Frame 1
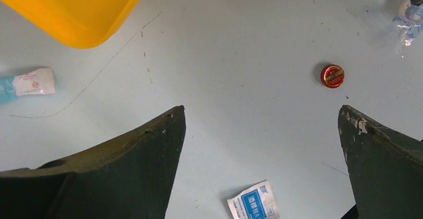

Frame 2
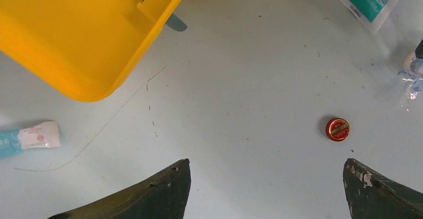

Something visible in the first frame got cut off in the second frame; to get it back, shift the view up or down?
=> down
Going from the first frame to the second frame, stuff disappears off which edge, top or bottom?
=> bottom
